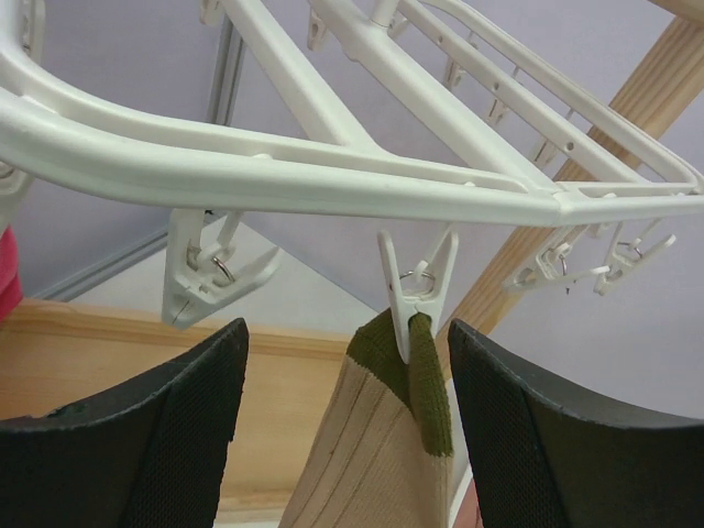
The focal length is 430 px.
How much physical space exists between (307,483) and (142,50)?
1.856ft

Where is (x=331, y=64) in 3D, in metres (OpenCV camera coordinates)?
(-0.027, -0.297, 0.633)

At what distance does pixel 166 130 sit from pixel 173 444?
2.59 inches

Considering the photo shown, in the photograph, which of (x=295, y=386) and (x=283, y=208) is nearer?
(x=283, y=208)

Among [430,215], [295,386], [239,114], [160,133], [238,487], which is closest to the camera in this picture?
[160,133]

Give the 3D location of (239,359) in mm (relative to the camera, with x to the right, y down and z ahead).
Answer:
(-34, 29, 133)

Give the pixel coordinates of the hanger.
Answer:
[330, 176]

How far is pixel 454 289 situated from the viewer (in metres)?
0.725

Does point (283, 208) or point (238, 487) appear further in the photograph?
point (238, 487)

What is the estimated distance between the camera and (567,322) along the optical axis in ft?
2.176

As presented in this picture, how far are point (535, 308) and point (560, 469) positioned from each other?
66.4 centimetres

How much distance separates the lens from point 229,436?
0.398 feet

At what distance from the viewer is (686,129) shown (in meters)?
0.495

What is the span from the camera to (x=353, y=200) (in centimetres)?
11.3

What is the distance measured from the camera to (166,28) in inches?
21.96

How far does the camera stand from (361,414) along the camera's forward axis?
0.579 feet

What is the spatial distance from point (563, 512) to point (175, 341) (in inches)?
22.89

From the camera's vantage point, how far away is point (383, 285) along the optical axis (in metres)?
0.776
